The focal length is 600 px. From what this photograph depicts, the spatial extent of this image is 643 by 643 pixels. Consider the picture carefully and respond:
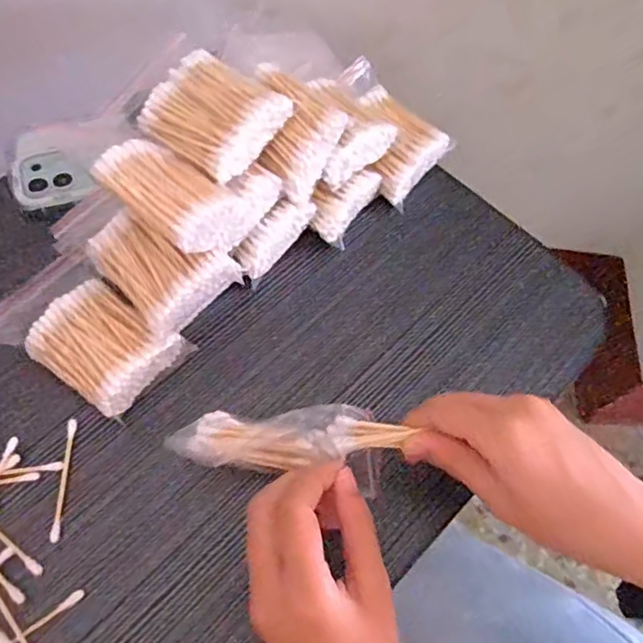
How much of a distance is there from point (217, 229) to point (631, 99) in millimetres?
482

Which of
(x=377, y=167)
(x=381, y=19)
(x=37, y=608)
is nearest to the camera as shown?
(x=37, y=608)

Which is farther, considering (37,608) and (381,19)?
(381,19)

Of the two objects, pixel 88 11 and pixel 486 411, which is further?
pixel 88 11

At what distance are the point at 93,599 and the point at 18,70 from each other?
0.647 meters

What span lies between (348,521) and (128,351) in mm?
162

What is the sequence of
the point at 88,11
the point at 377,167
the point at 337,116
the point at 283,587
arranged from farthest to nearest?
the point at 88,11 > the point at 377,167 > the point at 337,116 > the point at 283,587

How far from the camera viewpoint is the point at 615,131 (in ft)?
2.063

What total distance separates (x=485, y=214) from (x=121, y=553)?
1.097ft

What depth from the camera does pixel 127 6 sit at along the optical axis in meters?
0.706

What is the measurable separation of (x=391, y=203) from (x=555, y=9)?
0.811 ft

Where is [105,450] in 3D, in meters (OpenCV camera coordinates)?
(-0.129, 0.077, 0.357)

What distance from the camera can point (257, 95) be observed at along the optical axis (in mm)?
352

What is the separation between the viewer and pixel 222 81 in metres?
0.358

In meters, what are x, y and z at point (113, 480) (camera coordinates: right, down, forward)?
(-0.123, 0.094, 0.353)

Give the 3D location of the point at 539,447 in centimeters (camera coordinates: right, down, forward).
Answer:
(10.0, 5.8, 27.5)

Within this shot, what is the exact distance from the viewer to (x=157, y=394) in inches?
14.69

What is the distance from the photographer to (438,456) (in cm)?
30.6

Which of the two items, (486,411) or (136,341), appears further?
(136,341)

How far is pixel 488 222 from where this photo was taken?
1.454ft

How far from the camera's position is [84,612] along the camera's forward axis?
1.052 feet

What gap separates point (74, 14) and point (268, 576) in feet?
2.294

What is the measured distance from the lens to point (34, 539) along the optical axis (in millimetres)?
331
